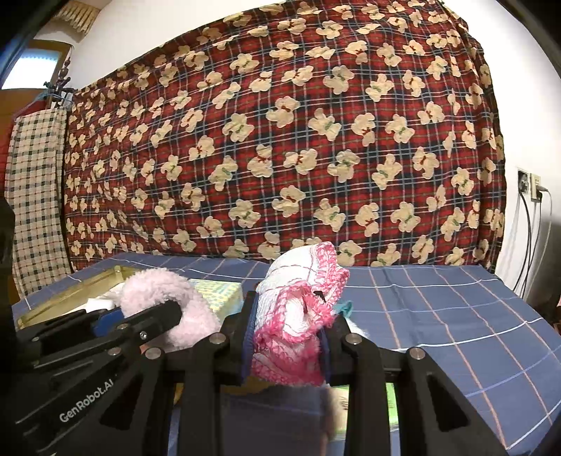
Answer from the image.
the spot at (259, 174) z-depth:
46.5 centimeters
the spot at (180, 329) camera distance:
12.5 centimeters
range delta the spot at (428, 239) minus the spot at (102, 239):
-21.5 centimeters
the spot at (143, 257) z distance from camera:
57.4 centimeters
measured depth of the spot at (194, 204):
51.0 centimeters
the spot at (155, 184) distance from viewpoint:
50.7 centimeters
